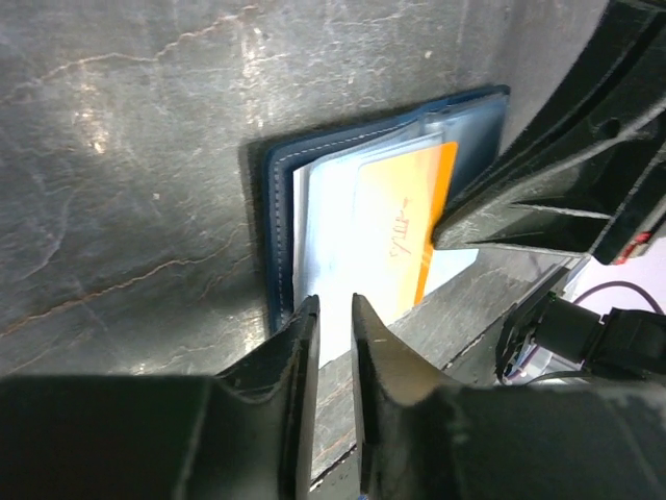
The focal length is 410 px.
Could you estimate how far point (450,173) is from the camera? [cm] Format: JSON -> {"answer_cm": 18.3}
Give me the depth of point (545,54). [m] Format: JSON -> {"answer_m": 0.242}
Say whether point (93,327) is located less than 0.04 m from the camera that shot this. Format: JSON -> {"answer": false}
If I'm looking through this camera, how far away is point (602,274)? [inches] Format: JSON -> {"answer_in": 28.1}
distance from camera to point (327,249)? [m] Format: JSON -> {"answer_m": 0.145}
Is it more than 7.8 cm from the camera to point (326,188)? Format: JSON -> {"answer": true}
